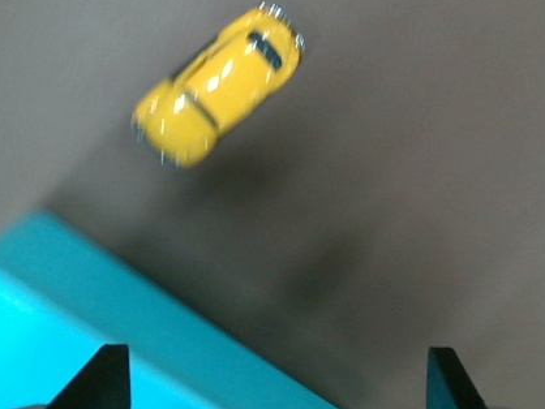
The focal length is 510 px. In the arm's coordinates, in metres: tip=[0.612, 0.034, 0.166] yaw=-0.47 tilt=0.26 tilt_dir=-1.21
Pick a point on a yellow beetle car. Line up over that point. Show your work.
Yellow beetle car: at (250, 59)
Going straight down, the gripper lands at: (242, 194)
Gap right in the picture: about 0.007 m
Gap up in the picture: about 0.088 m
Picture right, in the arm's axes = (cos(yaw), sin(yaw)) = (cos(-0.47), sin(-0.47)) = (0.892, -0.453)
Picture up, in the arm's axes = (-sin(yaw), cos(yaw)) = (0.453, 0.892)
Move = gap right * picture right + gap up * picture up = 0.007 * (0.892, -0.453) + 0.088 * (0.453, 0.892) = (0.046, 0.075) m
New position = tip + move = (0.612, 0.034) + (0.046, 0.075) = (0.658, 0.109) m
Length of the move = sqrt(0.046^2 + 0.075^2) = 0.088 m
Lined up before the move (within 0.02 m)? 0.088 >= 0.02, so no
